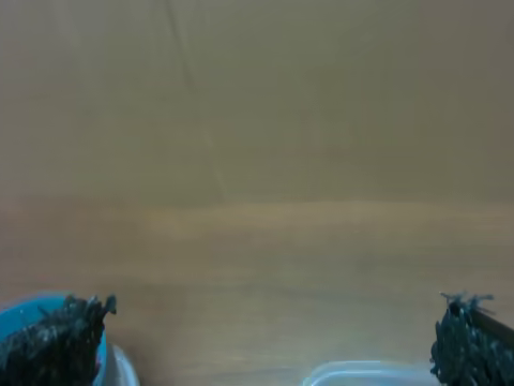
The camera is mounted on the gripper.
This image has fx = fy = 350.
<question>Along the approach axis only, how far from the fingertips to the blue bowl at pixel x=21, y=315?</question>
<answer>Close to 17.5 centimeters.</answer>
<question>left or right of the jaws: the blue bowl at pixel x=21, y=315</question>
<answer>Pretty sure it's left.</answer>
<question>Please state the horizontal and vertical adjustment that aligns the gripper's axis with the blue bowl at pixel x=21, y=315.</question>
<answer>Move the gripper 24.1 centimeters to the left and 17.3 centimeters down.</answer>
